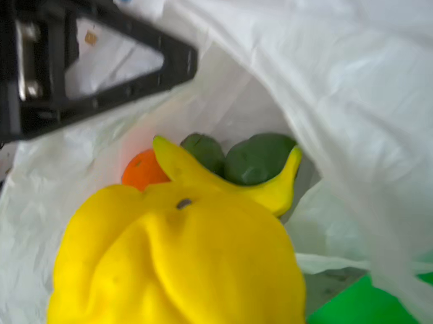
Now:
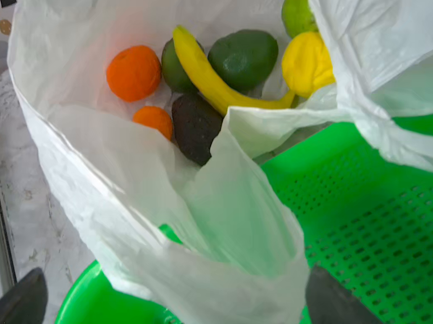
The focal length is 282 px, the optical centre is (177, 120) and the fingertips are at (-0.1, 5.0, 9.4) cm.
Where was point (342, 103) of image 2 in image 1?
[375, 263]
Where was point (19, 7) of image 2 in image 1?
[8, 188]
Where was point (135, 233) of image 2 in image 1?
out of view
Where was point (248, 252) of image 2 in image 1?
out of view
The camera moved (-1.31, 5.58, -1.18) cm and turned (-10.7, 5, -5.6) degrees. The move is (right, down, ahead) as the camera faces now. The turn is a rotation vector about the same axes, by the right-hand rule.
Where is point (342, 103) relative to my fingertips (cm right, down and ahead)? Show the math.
Match in image 1: (375, 263)
Lens distortion: small
Corrected for the turn = (375, 263) rotated by (10.7, -5, 5.6) degrees = (317, 211)
Disparity in y = 211 − 103 = 108 px
Pixels from centre = 211 − 120 = 91 px
Depth = (focal length × move down − pixels from centre × move ahead) / disparity = (282 × 5.58 − 91 × (-1.18)) / 108 = (1573.56 − (-107.38)) / 108 = 1680.94 / 108 = 15.6 cm
Right of the camera = (x − centre x) × depth / focal length = (342 − 177) × 15.6 / 282 = 9.1 cm
Down from the camera = (y − centre y) × depth / focal length = (103 − 120) × 15.6 / 282 = -0.9 cm
Offset = (right, down, depth) − fingertips = (9.1, -0.9, 15.6) − (-0.1, 5.0, 9.4) = (9.2, -5.9, 6.2) cm
Between the fingers? no
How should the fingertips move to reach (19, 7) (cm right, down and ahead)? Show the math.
Match in image 1: (8, 188)
Lens distortion: small, but non-square pixels can throw off triangulation
Depth ≈ 15.1 cm
Right of the camera ≈ -8.5 cm
Down from the camera ≈ -5.7 cm
Offset = (right, down, depth) − fingertips = (-8.5, -5.7, 15.1) − (-0.1, 5.0, 9.4) = (-8.4, -10.7, 5.7) cm
Between the fingers? no
